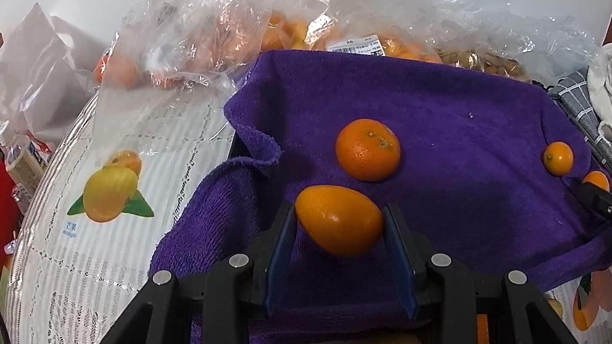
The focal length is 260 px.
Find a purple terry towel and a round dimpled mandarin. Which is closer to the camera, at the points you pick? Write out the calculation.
Purple terry towel: pixel (450, 120), depth ≈ 22.9 cm
Round dimpled mandarin: pixel (368, 149), depth ≈ 15.4 cm
Compare the depths: 15.4 < 22.9
Closer to the camera: round dimpled mandarin
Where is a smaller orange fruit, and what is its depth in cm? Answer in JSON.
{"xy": [558, 158], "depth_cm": 18.2}
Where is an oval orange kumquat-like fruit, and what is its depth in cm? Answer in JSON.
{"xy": [339, 220], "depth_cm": 10.5}
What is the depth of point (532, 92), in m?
0.251
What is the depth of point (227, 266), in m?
0.071
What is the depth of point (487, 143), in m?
0.212
